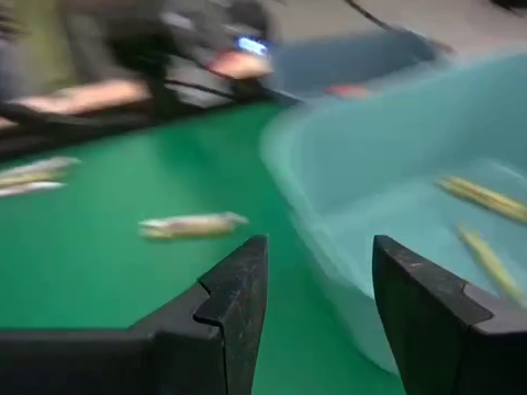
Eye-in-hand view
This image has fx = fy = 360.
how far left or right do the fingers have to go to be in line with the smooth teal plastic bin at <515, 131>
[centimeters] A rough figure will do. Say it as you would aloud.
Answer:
Right: twenty-one centimetres.
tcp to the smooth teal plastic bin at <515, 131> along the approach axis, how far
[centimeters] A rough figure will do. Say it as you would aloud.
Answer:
Twenty-five centimetres.
